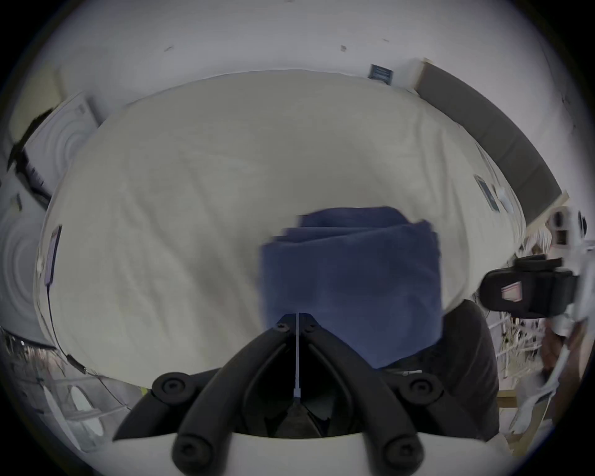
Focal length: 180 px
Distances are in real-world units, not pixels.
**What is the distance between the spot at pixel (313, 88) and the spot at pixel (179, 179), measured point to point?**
512 millimetres

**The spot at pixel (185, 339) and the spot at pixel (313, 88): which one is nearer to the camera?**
the spot at pixel (185, 339)

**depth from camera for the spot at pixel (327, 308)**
148 millimetres

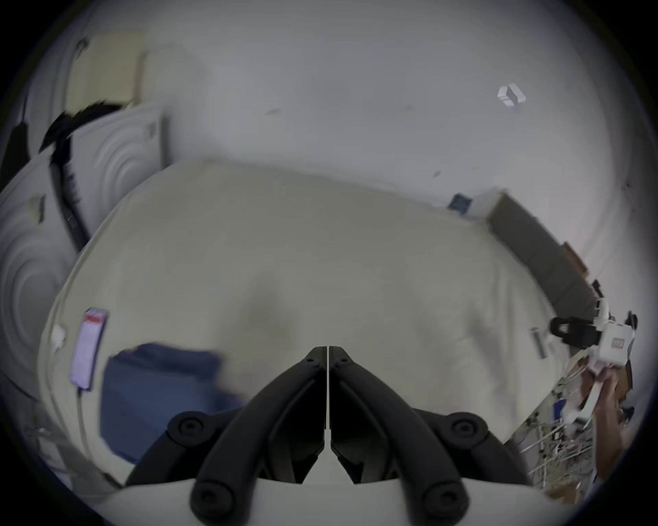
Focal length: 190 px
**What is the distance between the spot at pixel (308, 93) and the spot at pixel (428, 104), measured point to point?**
353 millimetres

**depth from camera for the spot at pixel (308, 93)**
417 millimetres

